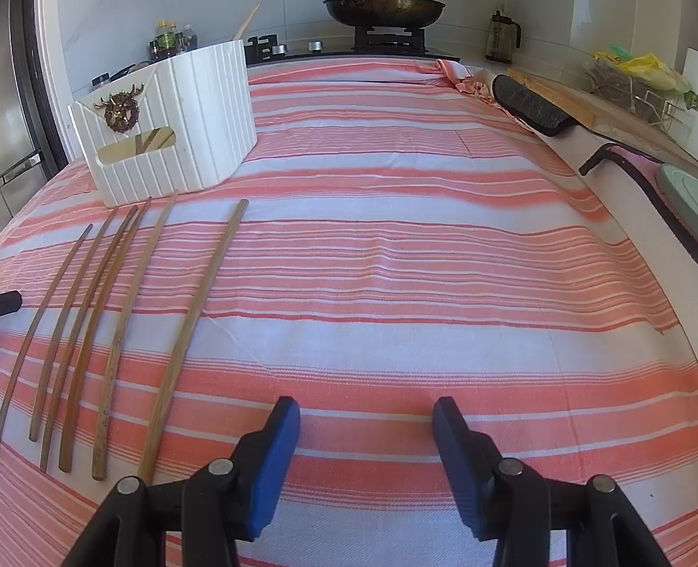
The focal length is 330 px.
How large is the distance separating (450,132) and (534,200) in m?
0.15

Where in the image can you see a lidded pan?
(384, 5)

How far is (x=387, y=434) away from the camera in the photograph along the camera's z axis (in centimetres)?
11.3

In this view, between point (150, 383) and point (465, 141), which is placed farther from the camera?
point (465, 141)

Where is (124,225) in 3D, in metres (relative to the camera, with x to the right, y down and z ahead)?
(-0.190, -0.054, 0.228)

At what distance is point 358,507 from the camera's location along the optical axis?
9.3 cm

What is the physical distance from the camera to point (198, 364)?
13.8 centimetres

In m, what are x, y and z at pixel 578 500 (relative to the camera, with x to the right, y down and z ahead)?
(0.058, 0.054, 0.054)

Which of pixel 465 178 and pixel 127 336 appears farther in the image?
pixel 465 178

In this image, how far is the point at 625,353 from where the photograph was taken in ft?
0.40

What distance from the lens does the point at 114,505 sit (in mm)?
50

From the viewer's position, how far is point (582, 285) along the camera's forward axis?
15.8 cm

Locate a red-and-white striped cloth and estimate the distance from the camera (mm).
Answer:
[398, 268], 175 mm

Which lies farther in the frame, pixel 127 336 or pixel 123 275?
pixel 123 275

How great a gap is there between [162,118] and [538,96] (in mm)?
408

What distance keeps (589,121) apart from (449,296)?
24.2 centimetres

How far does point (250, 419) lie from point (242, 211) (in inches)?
6.10

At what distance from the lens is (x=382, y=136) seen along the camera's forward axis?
315 mm

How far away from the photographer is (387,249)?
0.19m
